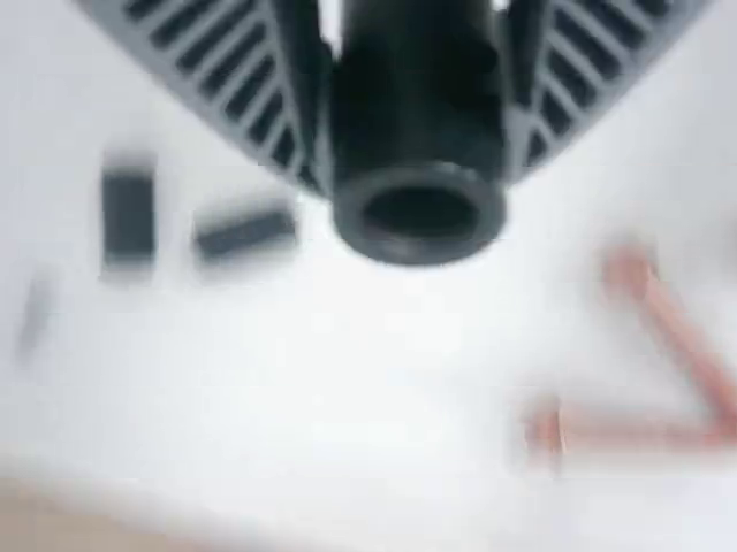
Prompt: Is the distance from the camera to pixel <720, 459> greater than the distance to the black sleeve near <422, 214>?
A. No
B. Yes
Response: B

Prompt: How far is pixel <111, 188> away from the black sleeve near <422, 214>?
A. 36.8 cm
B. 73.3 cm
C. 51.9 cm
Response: A

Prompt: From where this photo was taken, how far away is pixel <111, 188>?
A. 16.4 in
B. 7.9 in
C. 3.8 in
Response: A

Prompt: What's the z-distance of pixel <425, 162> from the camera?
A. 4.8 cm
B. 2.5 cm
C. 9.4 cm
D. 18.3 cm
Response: C

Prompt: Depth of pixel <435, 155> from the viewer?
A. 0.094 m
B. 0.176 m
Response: A

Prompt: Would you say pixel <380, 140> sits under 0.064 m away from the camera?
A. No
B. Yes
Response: A

